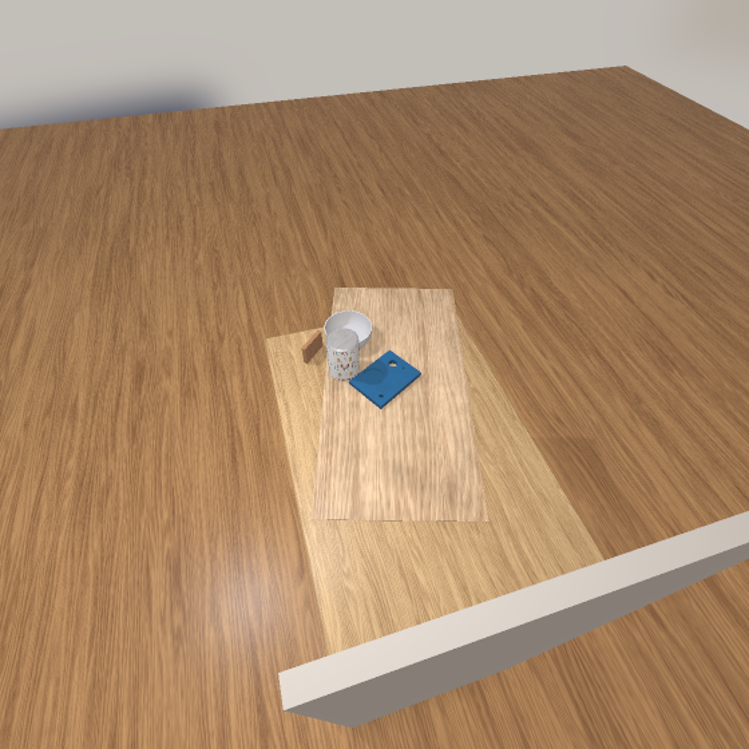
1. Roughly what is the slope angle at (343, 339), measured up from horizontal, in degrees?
0
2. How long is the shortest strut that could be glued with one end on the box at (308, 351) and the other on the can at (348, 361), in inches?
2.0
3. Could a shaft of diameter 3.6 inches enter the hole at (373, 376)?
no
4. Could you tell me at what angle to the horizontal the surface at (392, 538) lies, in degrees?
0
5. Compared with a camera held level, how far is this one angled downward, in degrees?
51
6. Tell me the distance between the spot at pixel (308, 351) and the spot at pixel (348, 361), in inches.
4.8
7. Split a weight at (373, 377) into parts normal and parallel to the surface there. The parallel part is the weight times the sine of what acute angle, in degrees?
2
